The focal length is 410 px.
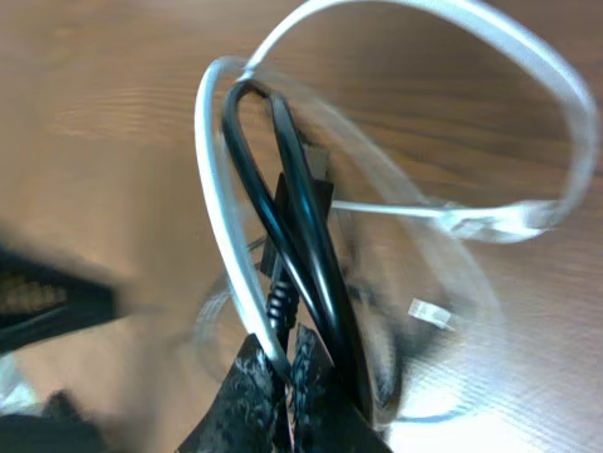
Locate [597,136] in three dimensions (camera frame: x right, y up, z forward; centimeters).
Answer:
(15.4, 4.7, 22.3)

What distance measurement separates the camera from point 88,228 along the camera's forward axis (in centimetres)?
59.2

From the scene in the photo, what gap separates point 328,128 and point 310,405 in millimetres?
287

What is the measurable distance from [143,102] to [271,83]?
238mm

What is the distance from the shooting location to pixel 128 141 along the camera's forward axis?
0.546 meters

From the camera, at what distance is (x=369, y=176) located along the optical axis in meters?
0.304

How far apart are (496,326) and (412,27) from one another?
8.27 inches

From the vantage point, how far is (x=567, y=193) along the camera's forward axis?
0.749ft

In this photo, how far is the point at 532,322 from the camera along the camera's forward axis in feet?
0.757

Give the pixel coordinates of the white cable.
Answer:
(222, 252)

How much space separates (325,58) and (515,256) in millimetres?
214

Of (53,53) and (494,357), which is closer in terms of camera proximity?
(494,357)

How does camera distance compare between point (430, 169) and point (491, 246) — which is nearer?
point (491, 246)

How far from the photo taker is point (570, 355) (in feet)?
0.717

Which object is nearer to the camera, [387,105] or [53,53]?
[387,105]

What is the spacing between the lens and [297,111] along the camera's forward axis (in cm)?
35.7

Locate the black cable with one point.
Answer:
[308,220]

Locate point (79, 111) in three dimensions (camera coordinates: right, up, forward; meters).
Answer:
(-0.382, 0.198, 0.671)

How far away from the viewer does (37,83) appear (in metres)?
0.783
